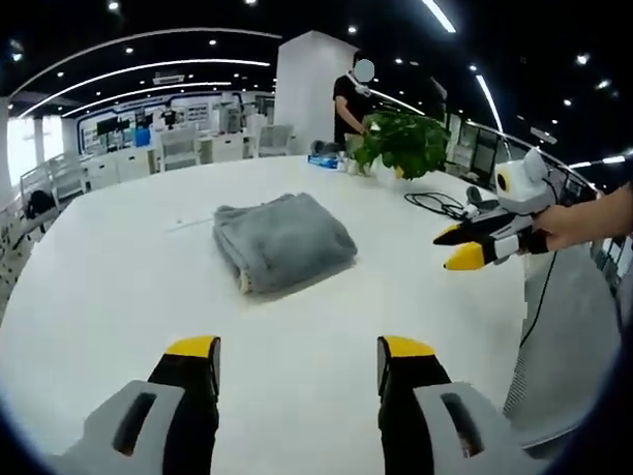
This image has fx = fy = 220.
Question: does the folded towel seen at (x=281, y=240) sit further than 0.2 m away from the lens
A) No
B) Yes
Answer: B) Yes

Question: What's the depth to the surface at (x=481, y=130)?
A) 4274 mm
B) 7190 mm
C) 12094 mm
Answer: A) 4274 mm

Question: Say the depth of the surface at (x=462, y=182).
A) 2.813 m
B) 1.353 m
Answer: B) 1.353 m

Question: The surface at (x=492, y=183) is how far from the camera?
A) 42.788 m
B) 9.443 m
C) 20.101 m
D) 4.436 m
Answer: D) 4.436 m

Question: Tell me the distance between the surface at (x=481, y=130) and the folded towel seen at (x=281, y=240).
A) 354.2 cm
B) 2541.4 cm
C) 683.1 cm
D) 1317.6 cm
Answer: C) 683.1 cm

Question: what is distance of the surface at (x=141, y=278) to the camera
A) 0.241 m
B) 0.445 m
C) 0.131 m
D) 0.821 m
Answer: A) 0.241 m

